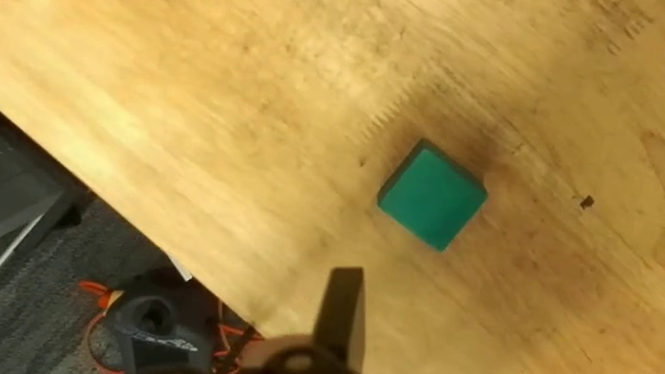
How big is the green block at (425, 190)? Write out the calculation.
Actual span ≈ 3.6 cm
Opposite edges: (397, 168), (466, 223)
Span in pixels = √((466 - 397)² + (223 - 168)²) = 88 px
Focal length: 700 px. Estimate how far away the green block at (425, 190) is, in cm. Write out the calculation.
Distance = focal length × actual span / span in pixels = 700 × 3.6 / 88 = 28.6 cm
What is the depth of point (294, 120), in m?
0.299
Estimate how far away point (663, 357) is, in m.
0.330
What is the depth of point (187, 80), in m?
0.294
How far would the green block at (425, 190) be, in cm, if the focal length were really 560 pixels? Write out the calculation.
Distance = focal length × actual span / span in pixels = 560 × 3.6 / 88 = 22.9 cm
